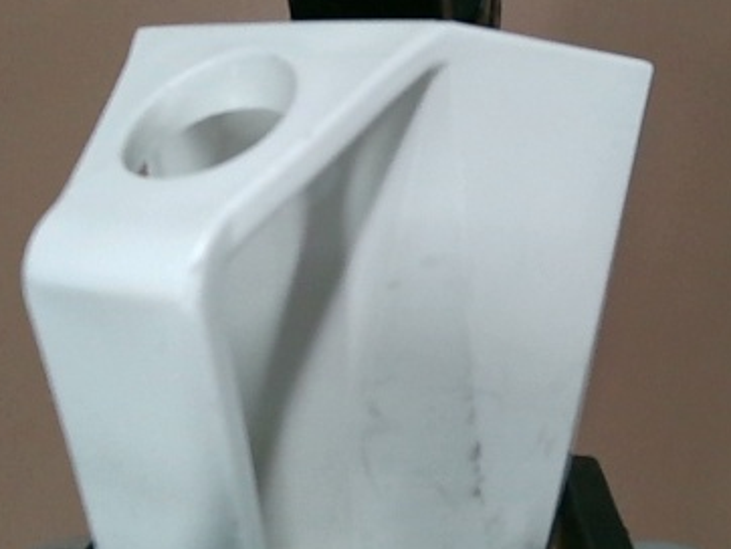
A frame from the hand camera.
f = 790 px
point-to-point distance the surface at (79, 103)–the cup at (360, 332) (cm) ... 53.3
point-to-point distance the surface at (604, 103)–the surface at (550, 428) (cm) ... 6.0
point-to-point distance the surface at (295, 251)–the surface at (118, 473) (cm) ... 3.7
point-to-point distance the surface at (519, 118)–the surface at (707, 15) (cm) ... 60.0
the surface at (295, 251) depth value (cm) ... 11.4
